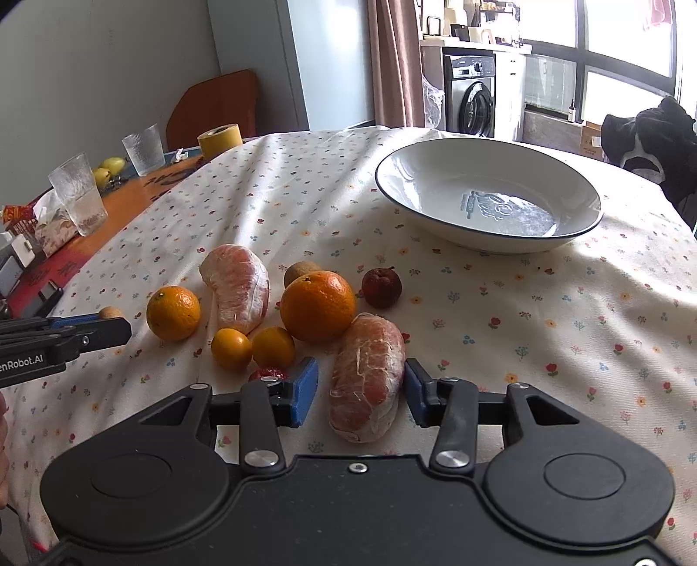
Q: From this vantage point, how far off is the peeled pomelo segment?
A: About 0.147 m
Q: Planning a pinch grasp: is the dark red fruit narrower than the 0.01 m finger gap? (Y/N)
A: N
Q: Of the empty white bowl and the dark red fruit, which is a longer way from the camera?
A: The empty white bowl
Q: What's the as-the-crow-flies distance from the peeled pomelo segment near [366, 374] to the dark red fruit near [382, 287]?
A: About 0.066 m
